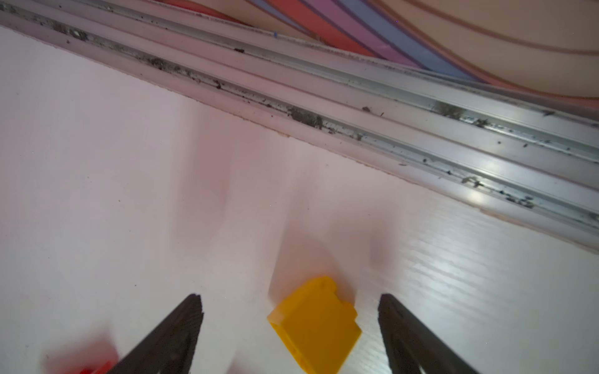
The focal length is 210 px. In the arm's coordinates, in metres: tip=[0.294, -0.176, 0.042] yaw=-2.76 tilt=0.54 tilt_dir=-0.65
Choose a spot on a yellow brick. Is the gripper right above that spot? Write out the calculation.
Yellow brick: at (315, 323)
Going straight down, the gripper lands at: (300, 277)
Error right in the picture ≈ 0.012 m
Error up in the picture ≈ -0.010 m
Picture right, in the arm's axes = (cos(yaw), sin(yaw)) = (cos(-2.76), sin(-2.76)) = (-0.928, -0.372)
Picture up, in the arm's axes = (-sin(yaw), cos(yaw)) = (0.372, -0.928)
Move = error right × picture right + error up × picture up = 0.012 × (-0.928, -0.372) + (-0.010) × (0.372, -0.928) = (-0.015, 0.005) m
New position = tip + move = (0.294, -0.176) + (-0.015, 0.005) = (0.279, -0.171) m
Length of the move = √((-0.015)² + 0.005²) = 0.016 m
Lined up (within 0.02 m)? 0.016 < 0.02, so yes
